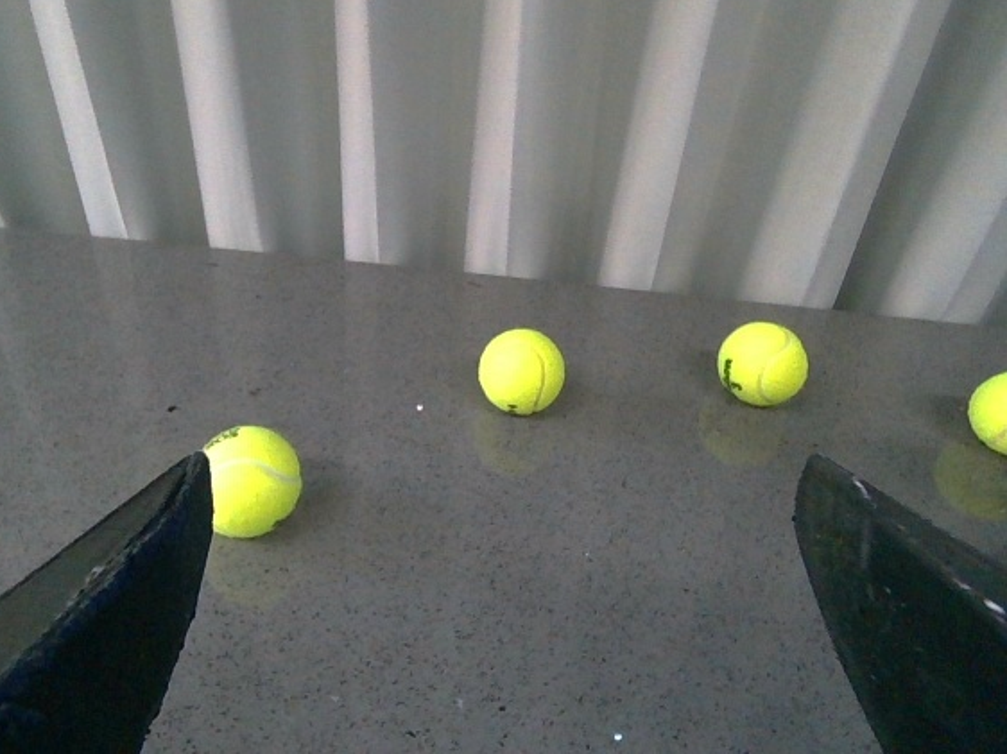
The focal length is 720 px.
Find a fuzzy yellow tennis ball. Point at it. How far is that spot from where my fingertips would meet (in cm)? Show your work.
Where the fingertips would meet: at (495, 485), depth: about 10.2 cm
Fuzzy yellow tennis ball: at (524, 364), depth: about 53.6 cm
Forward = object depth - fingertip depth = 53.6 - 10.2 = 43.4 cm
Right of the fingertips: about 6.0 cm
Down from the fingertips: about 0.1 cm
Distance = sqrt(forward^2 + right^2 + down^2) = sqrt(43.4^2 + 6.0^2 + 0.1^2) = 43.8 cm
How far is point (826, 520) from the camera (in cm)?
9.2
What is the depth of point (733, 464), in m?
0.527
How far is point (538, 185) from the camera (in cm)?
71.5
